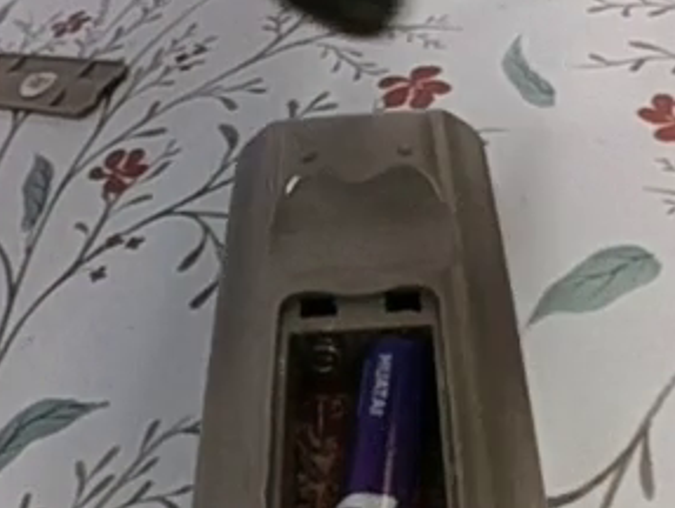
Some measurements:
Input: How far does pixel (361,400) lie from the point of view of this shot? Reply in plain English.
Output: It's roughly 111 mm from the lens.
Input: Who is nearer to the camera, pixel (582,104) or pixel (43,321)? Reply in plain English.
Output: Pixel (43,321) is closest.
Input: how far away is pixel (81,130) from the camera in this shot
Reply in plain English.
Output: Maybe 202 mm.
Input: pixel (38,118) vs pixel (276,318), which is further away
Reply in plain English.
Output: Pixel (38,118), I'd say.
